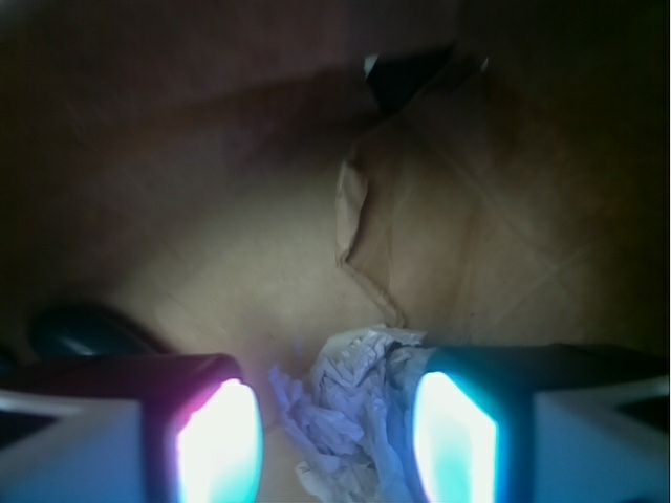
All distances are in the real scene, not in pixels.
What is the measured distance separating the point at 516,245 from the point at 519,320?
0.024 metres

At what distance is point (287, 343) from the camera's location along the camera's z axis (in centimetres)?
11.5

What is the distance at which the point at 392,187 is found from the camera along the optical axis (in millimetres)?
113

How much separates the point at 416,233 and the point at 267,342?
6.1 centimetres

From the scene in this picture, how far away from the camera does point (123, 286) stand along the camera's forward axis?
117 millimetres

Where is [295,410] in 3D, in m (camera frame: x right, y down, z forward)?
(-0.007, 0.048, 0.107)

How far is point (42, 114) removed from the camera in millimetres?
72

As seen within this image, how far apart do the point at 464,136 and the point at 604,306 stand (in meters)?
0.070

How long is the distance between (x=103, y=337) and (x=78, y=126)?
6.2cm

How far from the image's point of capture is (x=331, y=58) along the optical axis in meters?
0.062

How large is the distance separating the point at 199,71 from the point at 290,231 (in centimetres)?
6.1

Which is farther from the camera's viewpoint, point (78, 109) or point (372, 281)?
point (372, 281)

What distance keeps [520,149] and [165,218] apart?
0.379 ft

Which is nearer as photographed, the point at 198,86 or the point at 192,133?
the point at 198,86

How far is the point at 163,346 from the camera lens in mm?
117

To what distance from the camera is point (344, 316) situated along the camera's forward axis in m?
0.114

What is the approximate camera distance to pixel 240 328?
0.117 meters

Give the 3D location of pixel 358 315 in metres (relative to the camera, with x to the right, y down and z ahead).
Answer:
(0.013, 0.019, 0.114)

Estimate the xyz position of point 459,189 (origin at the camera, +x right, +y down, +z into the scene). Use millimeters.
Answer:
(46, -22, 112)

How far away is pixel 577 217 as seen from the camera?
0.102 metres

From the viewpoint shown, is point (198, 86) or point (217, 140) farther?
point (217, 140)
